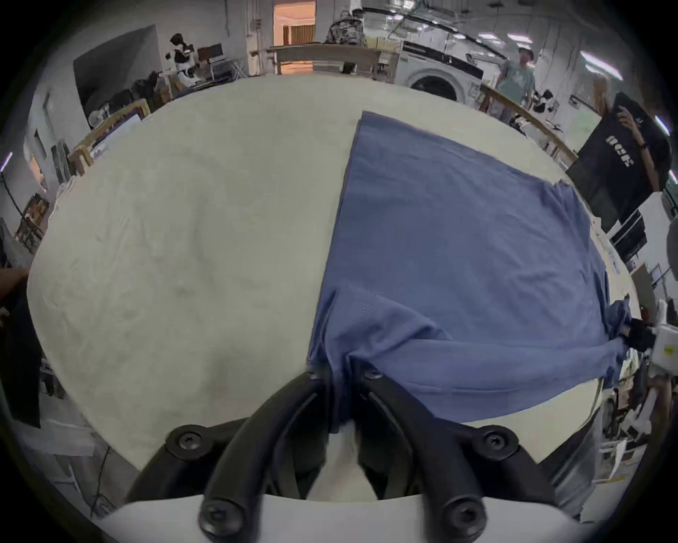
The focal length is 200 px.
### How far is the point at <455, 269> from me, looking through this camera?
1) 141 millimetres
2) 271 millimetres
1)

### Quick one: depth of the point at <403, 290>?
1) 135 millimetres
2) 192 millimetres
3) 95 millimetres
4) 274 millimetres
1)

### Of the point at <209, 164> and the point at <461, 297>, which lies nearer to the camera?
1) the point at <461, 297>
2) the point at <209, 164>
1)

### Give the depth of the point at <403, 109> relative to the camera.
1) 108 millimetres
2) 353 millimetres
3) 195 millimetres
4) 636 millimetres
2)

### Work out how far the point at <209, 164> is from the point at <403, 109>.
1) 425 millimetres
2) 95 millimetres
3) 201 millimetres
1)

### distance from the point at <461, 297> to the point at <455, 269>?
22 millimetres

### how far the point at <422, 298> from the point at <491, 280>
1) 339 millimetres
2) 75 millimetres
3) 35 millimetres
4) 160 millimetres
2)

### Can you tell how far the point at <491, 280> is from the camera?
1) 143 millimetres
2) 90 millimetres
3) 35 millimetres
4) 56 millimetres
1)

